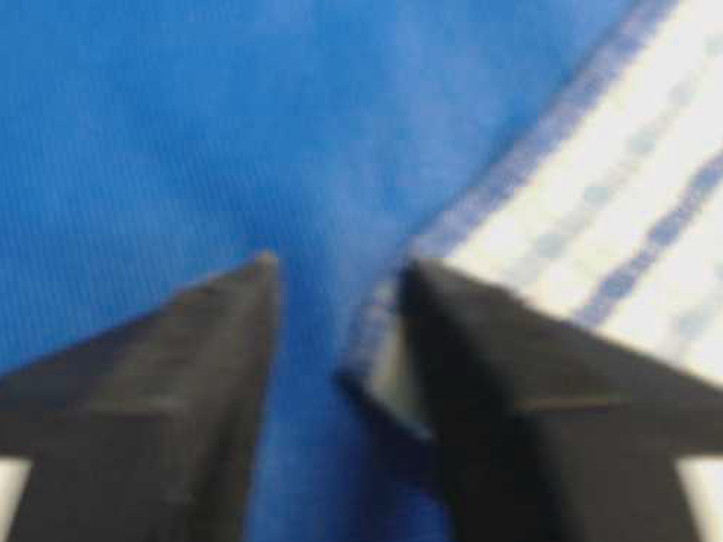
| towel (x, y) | 650,184 |
